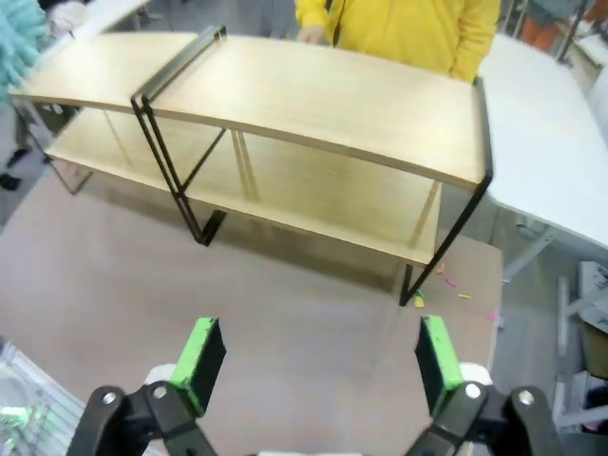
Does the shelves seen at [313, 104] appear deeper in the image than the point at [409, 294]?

no

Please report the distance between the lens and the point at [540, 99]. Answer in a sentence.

From where the picture was taken, the point at [540, 99] is about 97 cm away.

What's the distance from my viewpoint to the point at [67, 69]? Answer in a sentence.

In this image, the depth of the point at [67, 69] is roughly 46 cm.

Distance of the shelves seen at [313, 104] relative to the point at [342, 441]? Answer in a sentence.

The point at [342, 441] and the shelves seen at [313, 104] are 50 cm apart.

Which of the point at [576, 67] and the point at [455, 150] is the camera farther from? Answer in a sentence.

For the point at [576, 67] versus the point at [455, 150], the deeper object is the point at [576, 67].

